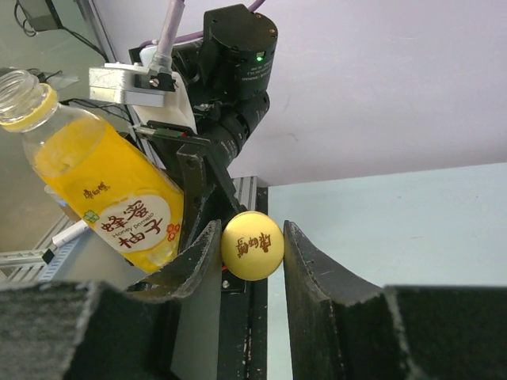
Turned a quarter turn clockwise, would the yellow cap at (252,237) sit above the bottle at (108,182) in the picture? no
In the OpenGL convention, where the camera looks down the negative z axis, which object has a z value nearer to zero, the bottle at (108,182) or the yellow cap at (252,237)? the yellow cap
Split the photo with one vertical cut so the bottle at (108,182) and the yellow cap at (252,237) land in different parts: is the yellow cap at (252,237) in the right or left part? right
